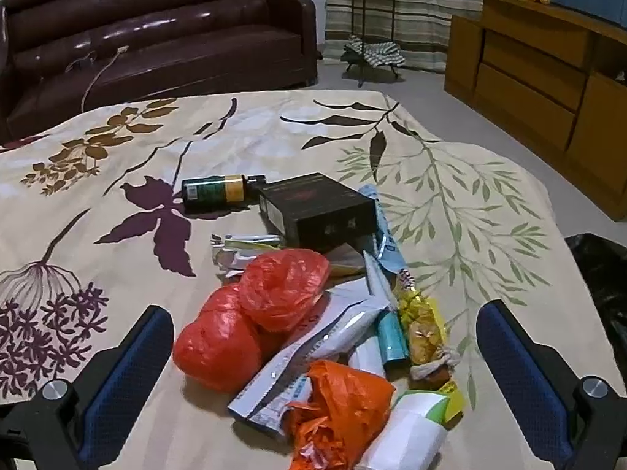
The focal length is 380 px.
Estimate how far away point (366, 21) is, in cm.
229.4
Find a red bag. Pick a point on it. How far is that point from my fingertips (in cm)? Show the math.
Where the fingertips would meet: pixel (323, 304), depth ≈ 13.1 cm
Red bag: pixel (282, 284), depth ≈ 18.9 cm
Ahead = object depth - fingertip depth = 18.9 - 13.1 = 5.8 cm
Right of the fingertips ≈ -2.1 cm
Down from the fingertips ≈ 0.5 cm
Total distance = sqrt(ahead^2 + right^2 + down^2) = sqrt(5.8^2 + (-2.1)^2 + 0.5^2) = 6.2 cm
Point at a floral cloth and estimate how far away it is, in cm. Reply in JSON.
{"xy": [27, 264], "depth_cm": 24.0}
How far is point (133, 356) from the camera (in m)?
0.083
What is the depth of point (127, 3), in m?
1.824
